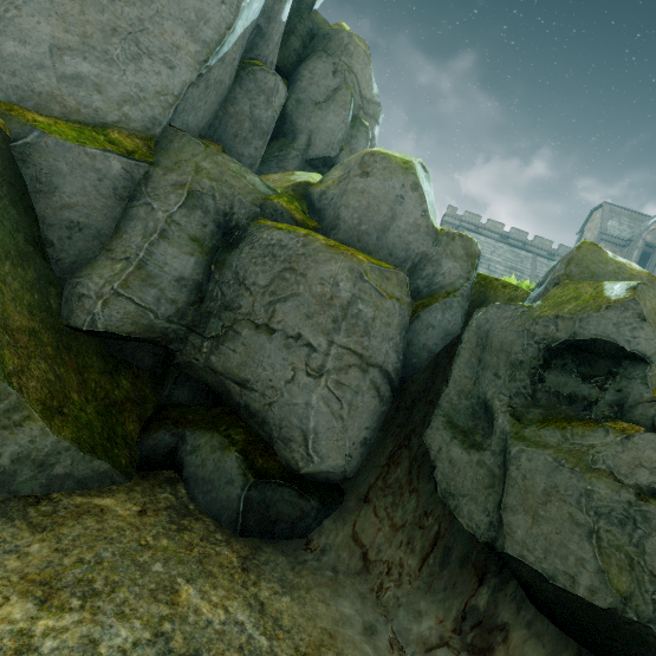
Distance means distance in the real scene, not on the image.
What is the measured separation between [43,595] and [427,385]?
720 centimetres

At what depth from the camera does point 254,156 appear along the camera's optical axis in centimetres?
1238

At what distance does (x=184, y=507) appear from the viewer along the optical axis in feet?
24.2

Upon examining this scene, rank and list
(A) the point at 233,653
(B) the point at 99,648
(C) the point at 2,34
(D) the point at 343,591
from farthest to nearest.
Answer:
1. (C) the point at 2,34
2. (D) the point at 343,591
3. (A) the point at 233,653
4. (B) the point at 99,648

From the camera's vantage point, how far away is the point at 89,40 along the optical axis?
7955 millimetres

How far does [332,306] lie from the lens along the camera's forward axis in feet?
23.7

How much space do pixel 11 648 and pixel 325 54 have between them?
17950mm

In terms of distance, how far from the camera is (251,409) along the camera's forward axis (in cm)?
806

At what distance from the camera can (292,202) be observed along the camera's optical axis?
9.32m

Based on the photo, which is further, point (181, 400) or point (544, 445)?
point (181, 400)

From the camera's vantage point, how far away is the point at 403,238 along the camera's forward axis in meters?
8.94

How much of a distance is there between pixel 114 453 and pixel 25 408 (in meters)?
1.86

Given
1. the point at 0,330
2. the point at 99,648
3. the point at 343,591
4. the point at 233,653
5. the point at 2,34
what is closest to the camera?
the point at 99,648

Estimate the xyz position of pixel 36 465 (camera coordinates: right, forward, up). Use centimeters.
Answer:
(-462, 614, -217)

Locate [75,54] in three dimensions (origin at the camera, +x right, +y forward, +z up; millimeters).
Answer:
(-5250, 7877, 5683)

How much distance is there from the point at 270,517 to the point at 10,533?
396 cm

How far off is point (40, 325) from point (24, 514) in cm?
312

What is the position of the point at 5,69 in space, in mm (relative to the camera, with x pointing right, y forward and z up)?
(-6247, 7378, 5024)

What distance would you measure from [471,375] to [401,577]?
3.93m

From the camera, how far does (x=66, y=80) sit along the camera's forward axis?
789 cm

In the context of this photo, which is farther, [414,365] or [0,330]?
[414,365]

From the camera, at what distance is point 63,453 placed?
6399 millimetres
